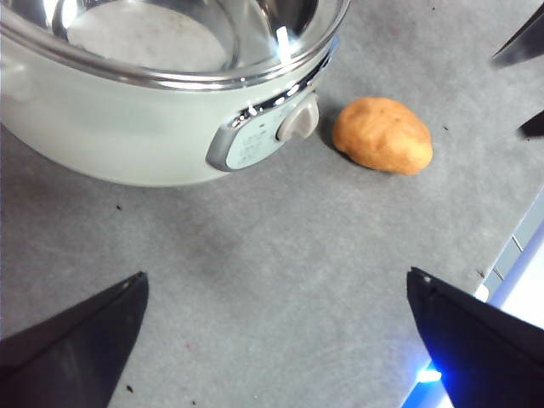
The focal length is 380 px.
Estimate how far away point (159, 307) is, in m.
0.274
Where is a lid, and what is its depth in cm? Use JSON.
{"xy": [180, 44], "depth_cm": 33.9}
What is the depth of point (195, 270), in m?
0.291
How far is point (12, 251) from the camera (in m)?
0.258
